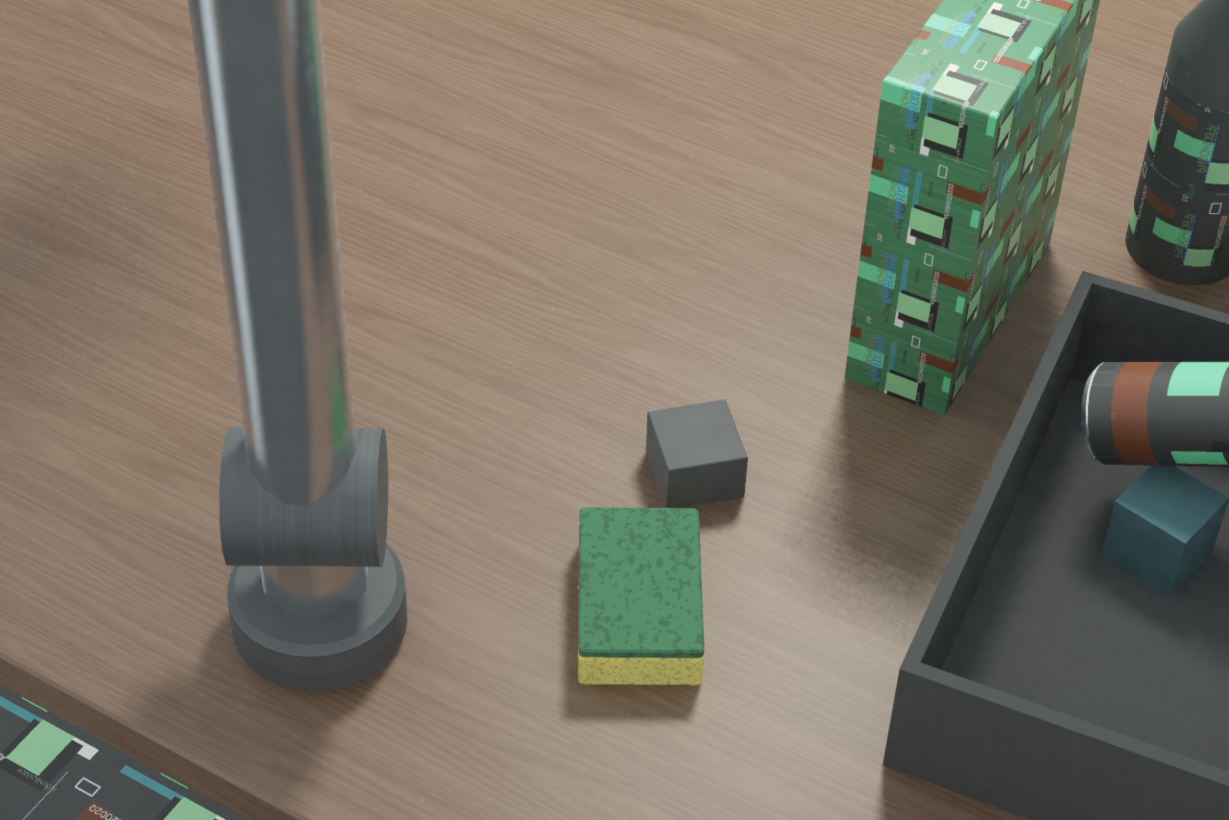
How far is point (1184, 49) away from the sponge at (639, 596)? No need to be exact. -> about 43 cm
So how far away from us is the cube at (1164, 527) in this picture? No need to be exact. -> about 116 cm
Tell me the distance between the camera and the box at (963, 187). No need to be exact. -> about 116 cm
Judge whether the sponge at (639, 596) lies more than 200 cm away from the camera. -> no
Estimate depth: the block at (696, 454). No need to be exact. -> about 121 cm
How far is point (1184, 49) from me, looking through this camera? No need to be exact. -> about 126 cm
